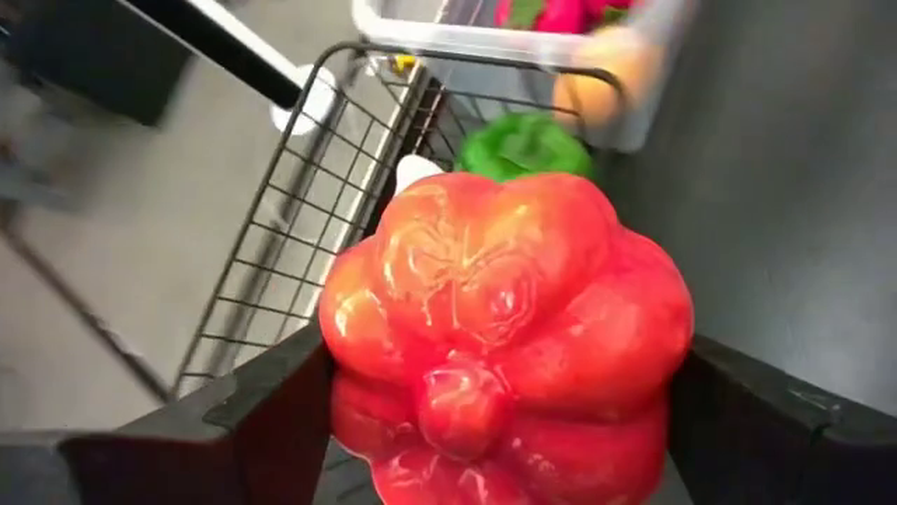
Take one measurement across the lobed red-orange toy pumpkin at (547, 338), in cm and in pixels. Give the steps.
Actual size: about 6.8 cm
Endpoints: (324, 338), (691, 338)
Size in pixels = 691 - 324 = 367 px
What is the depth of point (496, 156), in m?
0.255
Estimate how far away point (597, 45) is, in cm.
20.1
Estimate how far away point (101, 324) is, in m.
2.186
